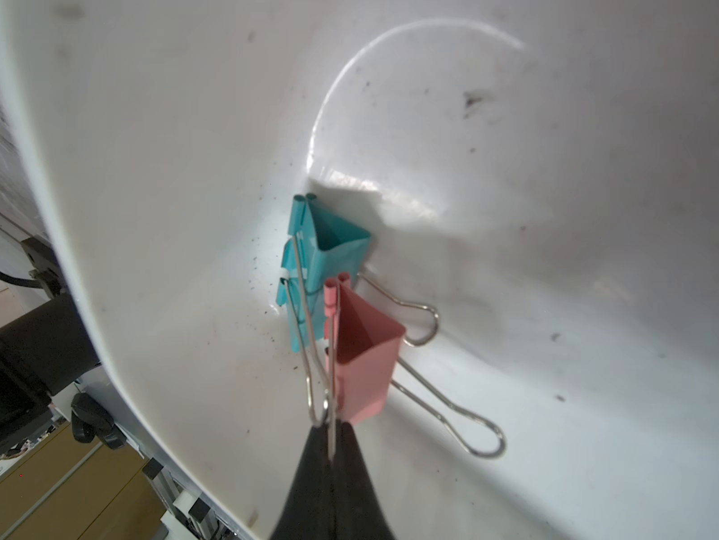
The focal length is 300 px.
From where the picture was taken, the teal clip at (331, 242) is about 9 centimeters away.
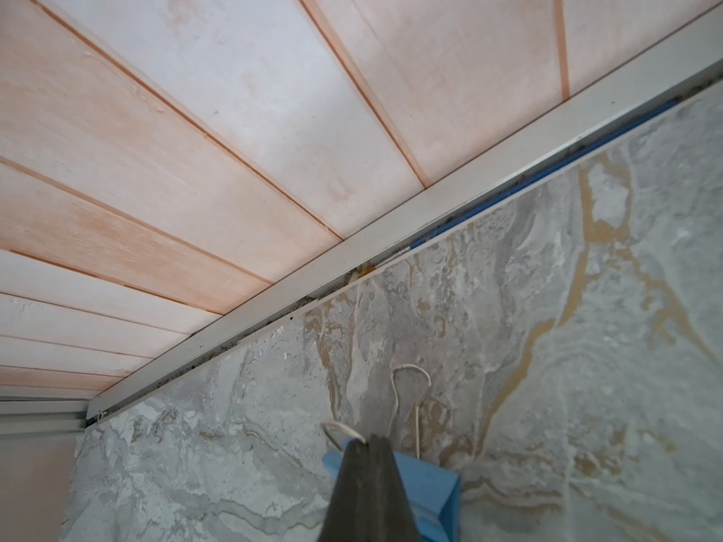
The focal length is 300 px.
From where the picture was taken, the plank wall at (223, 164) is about 14 centimeters away.
